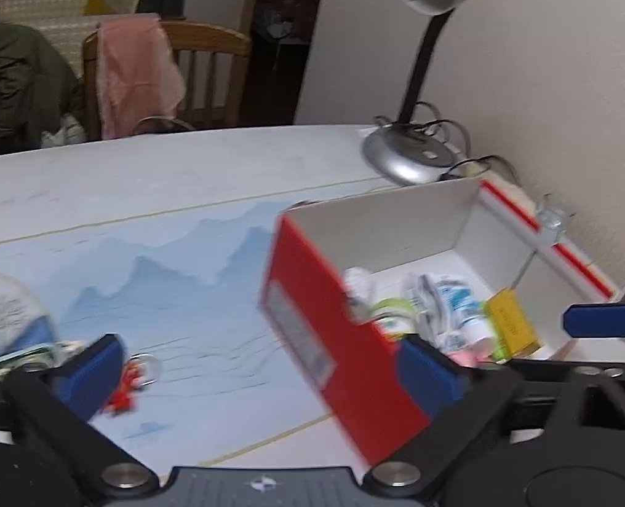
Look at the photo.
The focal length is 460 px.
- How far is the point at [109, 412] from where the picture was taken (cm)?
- 31.6 cm
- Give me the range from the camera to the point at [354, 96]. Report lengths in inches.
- 45.2 in
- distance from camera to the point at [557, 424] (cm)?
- 7.0 cm
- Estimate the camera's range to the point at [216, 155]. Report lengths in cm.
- 63.8 cm
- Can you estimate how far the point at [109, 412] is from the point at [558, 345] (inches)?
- 18.3 in
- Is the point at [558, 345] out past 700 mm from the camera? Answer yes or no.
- no
